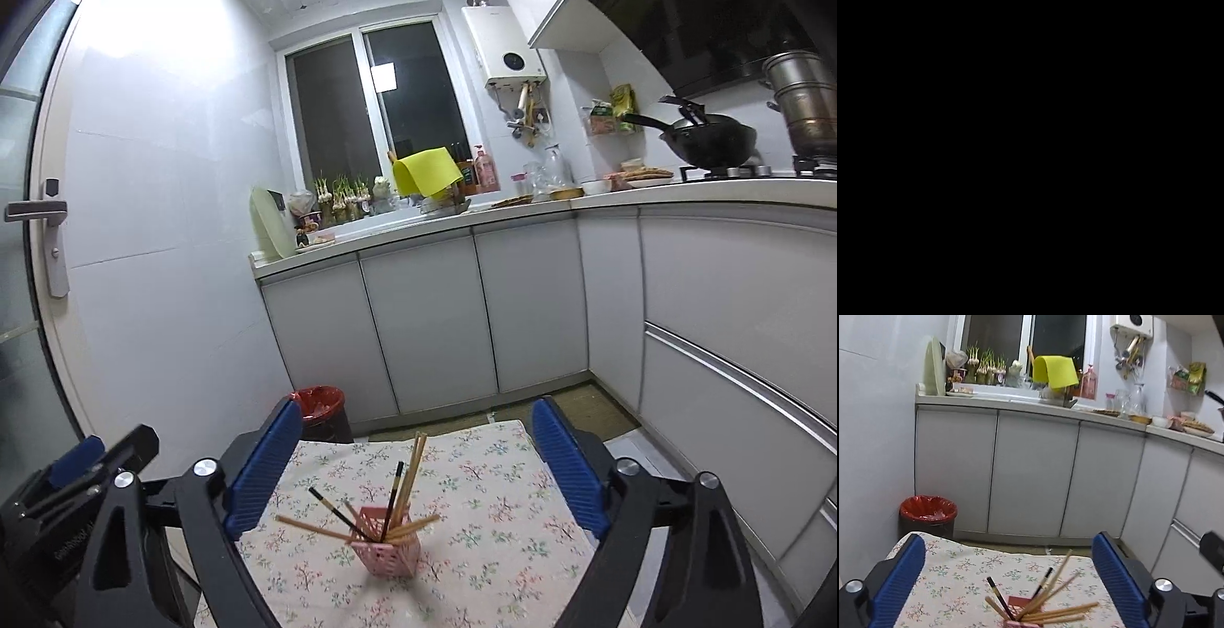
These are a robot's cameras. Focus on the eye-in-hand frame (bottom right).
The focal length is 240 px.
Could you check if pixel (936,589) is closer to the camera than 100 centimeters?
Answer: yes
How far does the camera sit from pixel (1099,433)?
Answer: About 116.1 centimeters.
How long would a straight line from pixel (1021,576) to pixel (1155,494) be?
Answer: ~80.9 centimeters
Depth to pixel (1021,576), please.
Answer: Close to 61.7 centimeters.
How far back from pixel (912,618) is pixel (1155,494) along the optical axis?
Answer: 68.0 centimeters.
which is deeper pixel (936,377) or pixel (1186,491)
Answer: Pixel (936,377) is farther.
